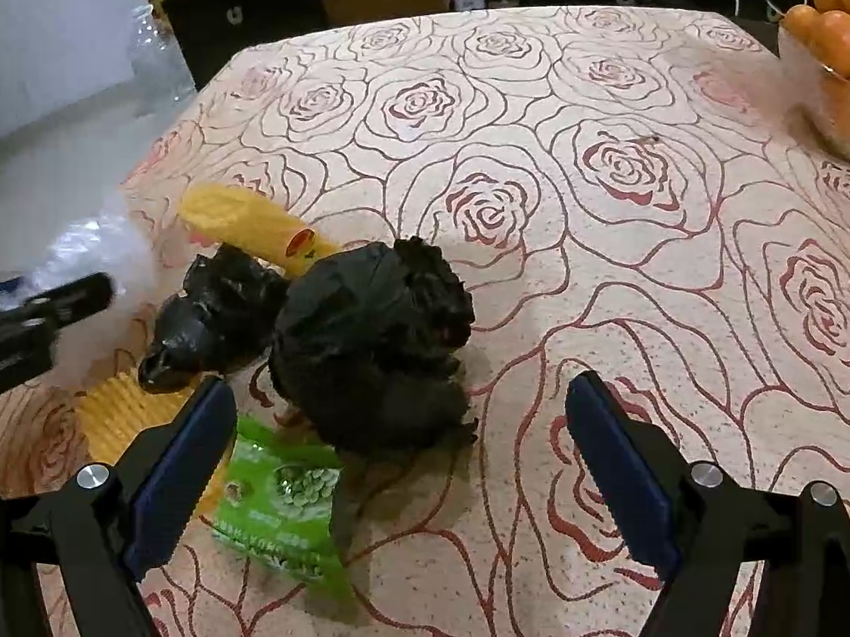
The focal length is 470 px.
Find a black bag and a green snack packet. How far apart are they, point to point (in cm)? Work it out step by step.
Black bag: at (368, 329), depth ≈ 14.2 cm
Green snack packet: at (276, 509), depth ≈ 13.6 cm
Difference across the image ≈ 7.0 cm
Depth difference = 14.2 - 13.6 = 0.6 cm
Straight-line distance = √(difference across the image² + depth difference²) = √(7.0² + 0.6²) = 7.0 cm
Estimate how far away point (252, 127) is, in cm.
37.9
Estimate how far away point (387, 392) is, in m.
0.147
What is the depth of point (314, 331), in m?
0.143
